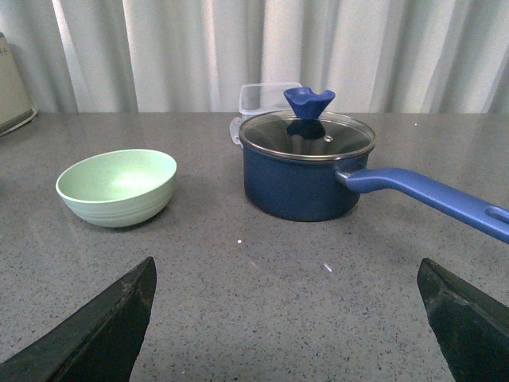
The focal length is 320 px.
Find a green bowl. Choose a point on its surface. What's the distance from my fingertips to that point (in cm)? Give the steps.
Where the fingertips would meet: at (279, 266), depth ≈ 10.0 cm
Green bowl: at (118, 187), depth ≈ 43.2 cm
Ahead = object depth - fingertip depth = 43.2 - 10.0 = 33.2 cm
Right of the fingertips ≈ -19.5 cm
Down from the fingertips ≈ -3.3 cm
Distance = √(ahead² + right² + down²) = √(33.2² + (-19.5)² + (-3.3)²) = 38.6 cm
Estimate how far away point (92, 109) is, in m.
0.792
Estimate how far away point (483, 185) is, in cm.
47.0
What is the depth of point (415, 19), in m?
0.707
